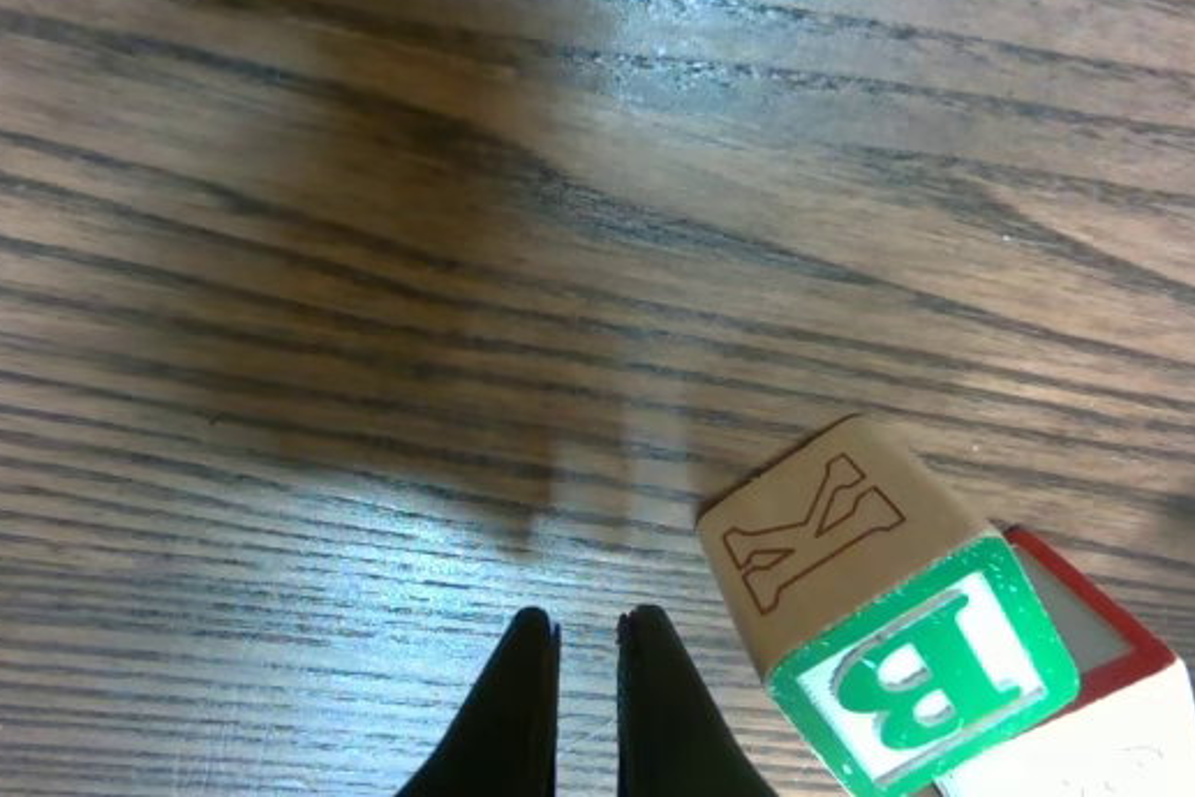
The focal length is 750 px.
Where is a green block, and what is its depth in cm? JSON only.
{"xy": [937, 673], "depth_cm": 8.2}
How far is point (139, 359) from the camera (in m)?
0.090
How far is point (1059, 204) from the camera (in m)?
0.096
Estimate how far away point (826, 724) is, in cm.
8.4
